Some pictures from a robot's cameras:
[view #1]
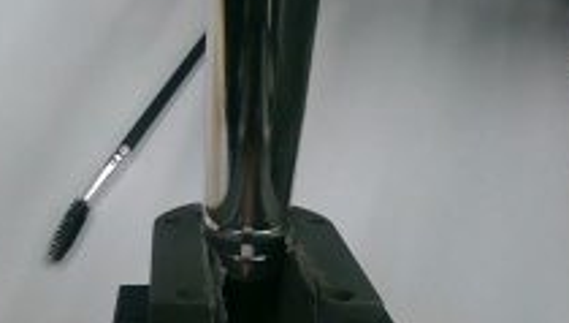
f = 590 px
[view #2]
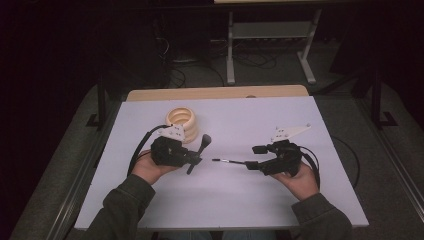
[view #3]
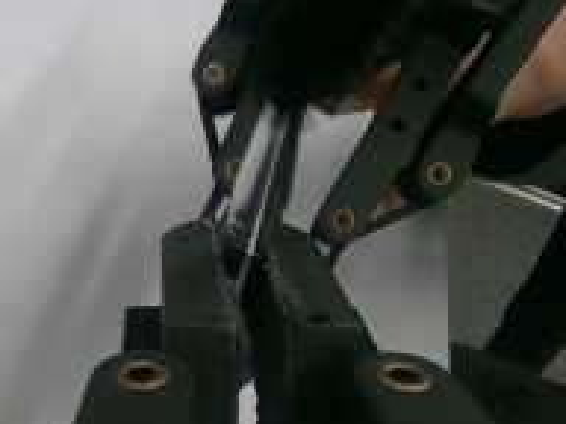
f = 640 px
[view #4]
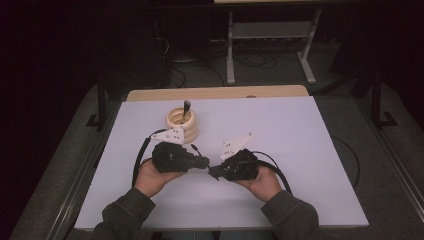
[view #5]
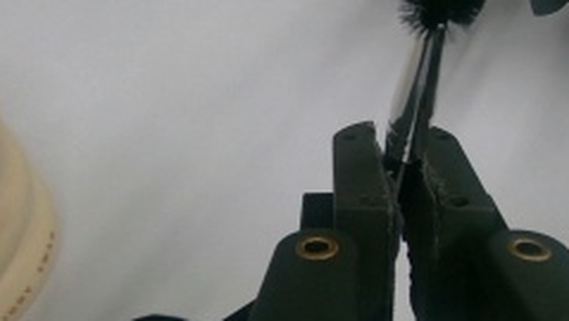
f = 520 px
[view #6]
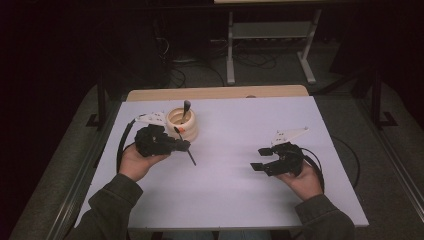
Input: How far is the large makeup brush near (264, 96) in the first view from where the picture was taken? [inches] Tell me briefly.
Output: Approximately 3.4 inches.
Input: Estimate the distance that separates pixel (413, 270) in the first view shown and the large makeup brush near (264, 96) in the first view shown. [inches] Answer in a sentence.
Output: My estimate is 7.0 inches.
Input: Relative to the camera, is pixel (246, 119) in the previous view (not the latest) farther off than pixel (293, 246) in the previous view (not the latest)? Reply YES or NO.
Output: YES
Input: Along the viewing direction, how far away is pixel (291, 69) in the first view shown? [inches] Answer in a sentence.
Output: It's 3.4 inches away.
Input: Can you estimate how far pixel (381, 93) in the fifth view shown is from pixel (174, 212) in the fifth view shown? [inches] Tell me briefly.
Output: About 5.4 inches apart.
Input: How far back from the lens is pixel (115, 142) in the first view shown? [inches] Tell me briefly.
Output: 9.6 inches, roughly.
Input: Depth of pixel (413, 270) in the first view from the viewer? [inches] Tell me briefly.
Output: Close to 9.7 inches.
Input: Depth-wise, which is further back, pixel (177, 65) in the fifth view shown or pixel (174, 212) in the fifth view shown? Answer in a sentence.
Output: I'd go with pixel (177, 65) in the fifth view shown.
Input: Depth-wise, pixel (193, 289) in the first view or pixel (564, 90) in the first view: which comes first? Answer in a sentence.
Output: Pixel (193, 289) in the first view sits closer.
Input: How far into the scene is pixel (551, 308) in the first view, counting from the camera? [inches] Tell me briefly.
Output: Close to 10.0 inches.
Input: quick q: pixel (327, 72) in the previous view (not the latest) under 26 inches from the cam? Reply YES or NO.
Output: YES
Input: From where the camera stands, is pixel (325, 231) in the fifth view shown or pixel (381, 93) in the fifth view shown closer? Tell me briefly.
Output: Going with pixel (325, 231) in the fifth view shown.
